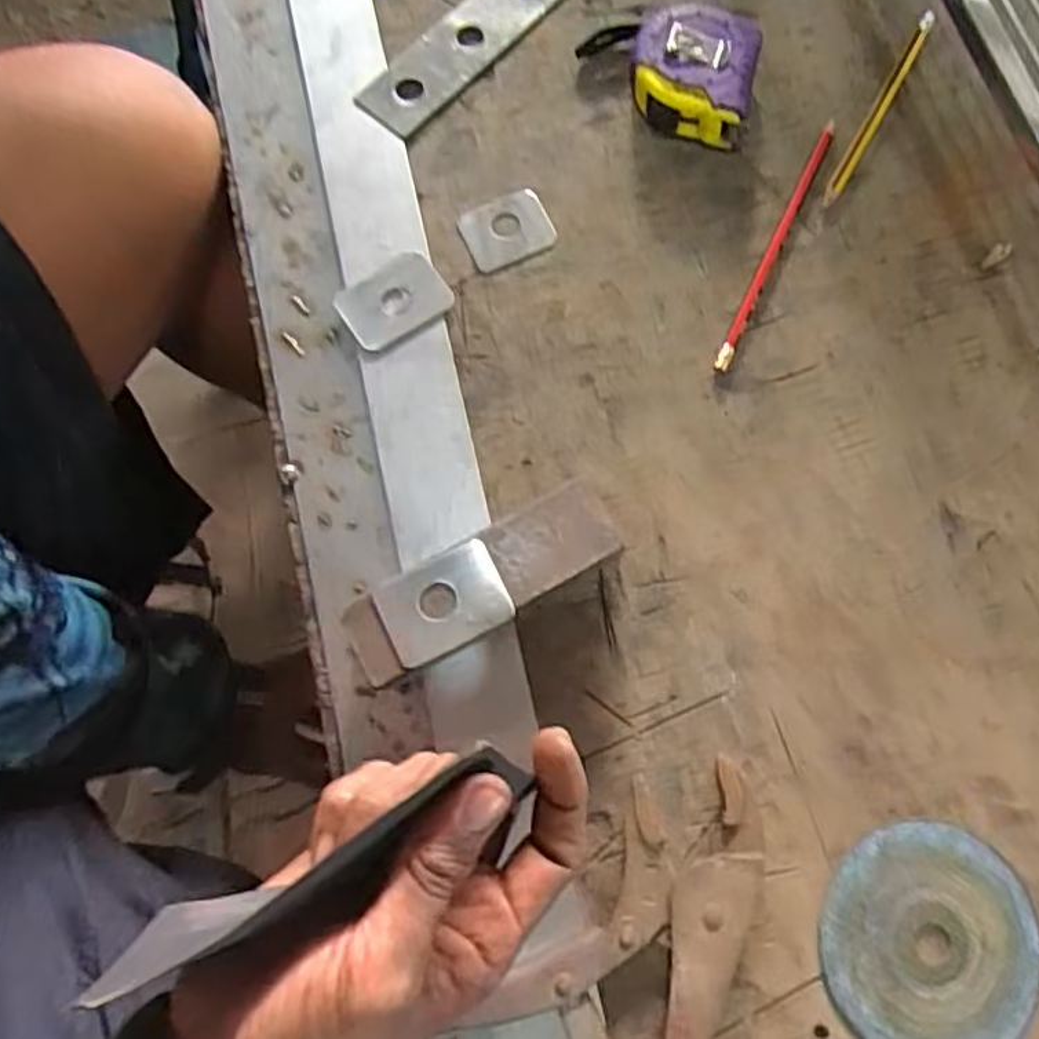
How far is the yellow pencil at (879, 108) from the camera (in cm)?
47.5
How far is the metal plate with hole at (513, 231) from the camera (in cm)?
44.0
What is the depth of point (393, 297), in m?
0.42
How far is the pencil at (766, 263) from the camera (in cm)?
44.1
